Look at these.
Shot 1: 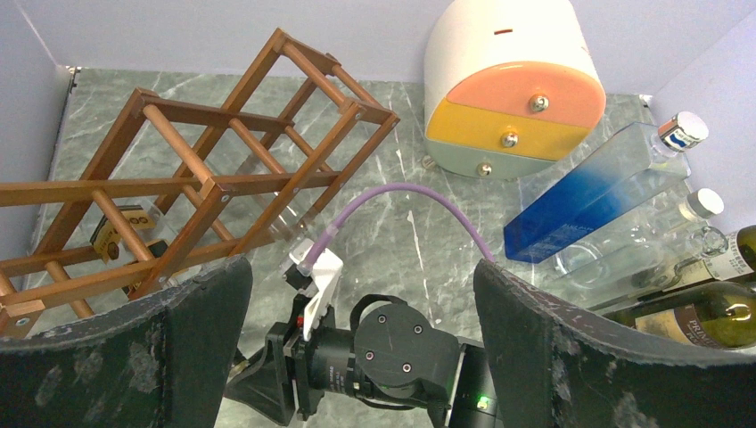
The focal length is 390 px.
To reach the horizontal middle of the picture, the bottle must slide left.
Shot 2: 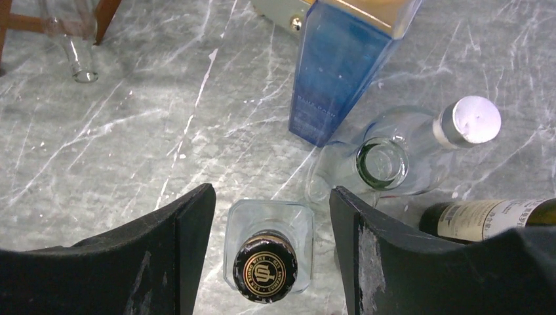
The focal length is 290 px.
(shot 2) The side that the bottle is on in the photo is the right.
